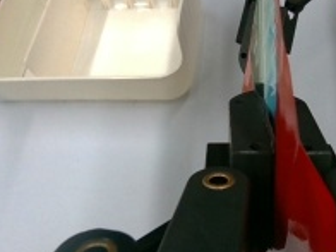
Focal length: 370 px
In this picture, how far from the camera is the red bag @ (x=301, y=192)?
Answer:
75 mm.
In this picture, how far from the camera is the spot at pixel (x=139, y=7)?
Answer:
432 mm.
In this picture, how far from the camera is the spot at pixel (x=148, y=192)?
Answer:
333 mm.
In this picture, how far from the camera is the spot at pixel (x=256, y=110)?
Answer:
105 mm.
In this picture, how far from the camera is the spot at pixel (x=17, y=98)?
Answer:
401 mm.
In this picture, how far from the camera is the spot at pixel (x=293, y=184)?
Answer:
78 mm.
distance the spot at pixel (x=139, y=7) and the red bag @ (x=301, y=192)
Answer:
390 mm.
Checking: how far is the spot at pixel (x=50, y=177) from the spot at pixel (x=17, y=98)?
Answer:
92 mm.
